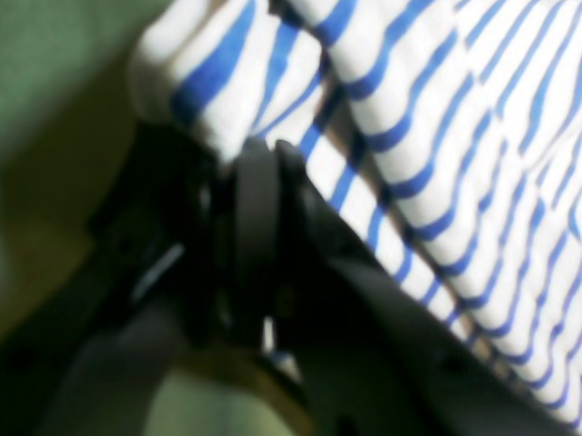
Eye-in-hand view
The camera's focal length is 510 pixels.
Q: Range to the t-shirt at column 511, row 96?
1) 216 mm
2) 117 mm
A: 1)
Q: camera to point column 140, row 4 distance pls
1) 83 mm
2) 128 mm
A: 2)
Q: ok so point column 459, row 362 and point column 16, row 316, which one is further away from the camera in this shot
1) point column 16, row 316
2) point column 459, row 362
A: 1)
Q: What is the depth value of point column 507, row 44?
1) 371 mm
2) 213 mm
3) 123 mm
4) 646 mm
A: 2)
